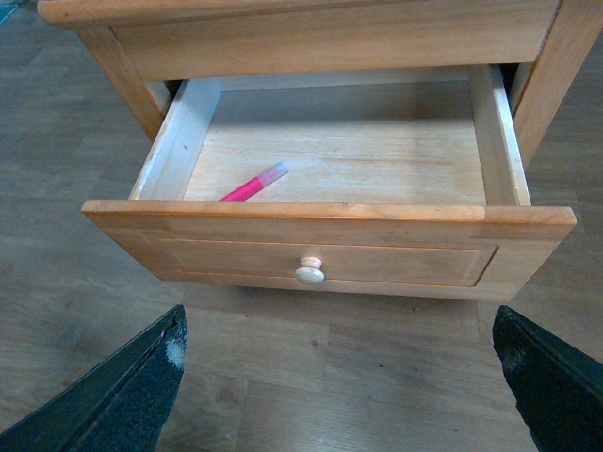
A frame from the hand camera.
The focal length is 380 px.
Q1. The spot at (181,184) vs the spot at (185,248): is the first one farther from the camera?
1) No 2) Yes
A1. 2

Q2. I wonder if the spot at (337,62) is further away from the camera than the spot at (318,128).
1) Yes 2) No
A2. 2

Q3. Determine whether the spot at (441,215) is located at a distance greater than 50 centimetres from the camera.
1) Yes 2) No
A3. 2

